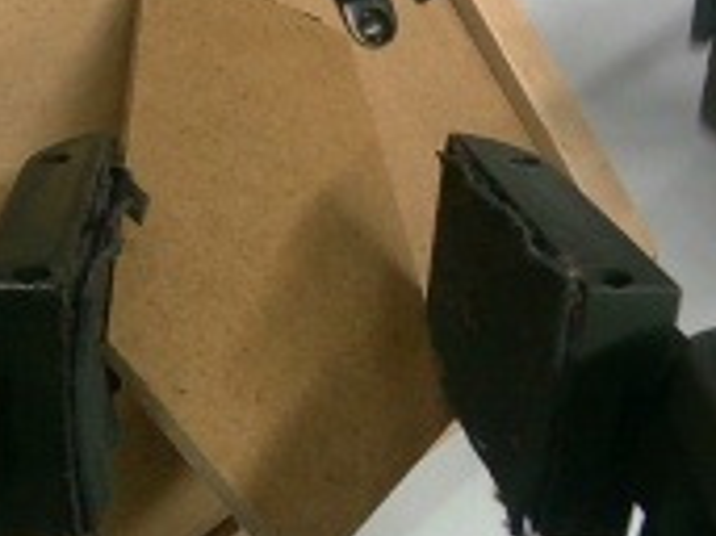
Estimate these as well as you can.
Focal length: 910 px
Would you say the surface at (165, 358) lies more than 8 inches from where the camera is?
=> no
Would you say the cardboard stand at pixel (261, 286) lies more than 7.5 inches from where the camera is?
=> no
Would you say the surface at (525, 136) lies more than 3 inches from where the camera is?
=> yes
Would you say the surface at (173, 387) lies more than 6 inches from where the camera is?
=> no
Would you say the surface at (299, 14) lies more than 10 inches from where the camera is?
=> no
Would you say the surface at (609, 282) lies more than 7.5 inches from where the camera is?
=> no
